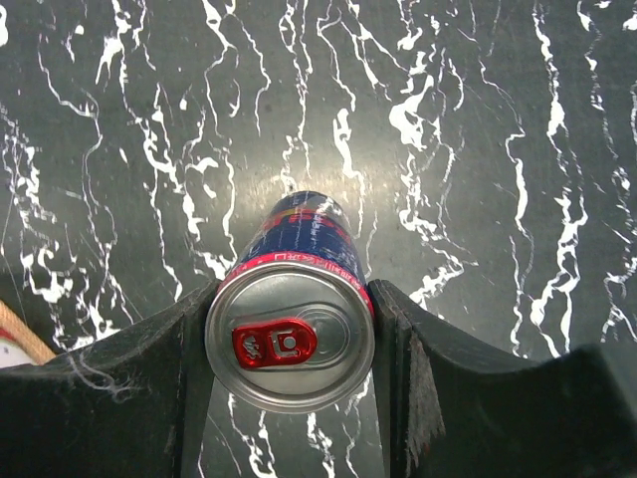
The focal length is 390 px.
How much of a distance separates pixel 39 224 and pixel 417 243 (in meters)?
0.293

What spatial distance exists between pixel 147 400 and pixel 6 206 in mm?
300

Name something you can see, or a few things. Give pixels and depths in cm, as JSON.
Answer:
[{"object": "blue can", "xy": [299, 249], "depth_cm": 12.3}]

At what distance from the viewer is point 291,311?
114mm

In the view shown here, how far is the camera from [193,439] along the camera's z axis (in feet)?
0.343

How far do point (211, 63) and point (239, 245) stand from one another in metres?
0.140

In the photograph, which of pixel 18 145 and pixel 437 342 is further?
pixel 18 145

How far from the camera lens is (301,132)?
30.4 cm

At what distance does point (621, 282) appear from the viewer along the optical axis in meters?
0.335

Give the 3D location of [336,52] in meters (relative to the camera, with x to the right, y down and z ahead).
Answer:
(0.014, -0.147, 0.302)

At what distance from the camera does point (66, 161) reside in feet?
0.956

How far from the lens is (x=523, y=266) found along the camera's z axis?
327 millimetres

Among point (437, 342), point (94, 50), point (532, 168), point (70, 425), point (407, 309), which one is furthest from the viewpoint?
point (532, 168)

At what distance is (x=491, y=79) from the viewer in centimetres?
31.3

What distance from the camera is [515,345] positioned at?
0.331 meters

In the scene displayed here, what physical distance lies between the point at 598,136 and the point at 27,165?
454mm

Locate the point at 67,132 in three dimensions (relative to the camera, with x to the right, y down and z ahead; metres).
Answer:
(-0.189, -0.082, 0.290)

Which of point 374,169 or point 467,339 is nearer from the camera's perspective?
point 467,339
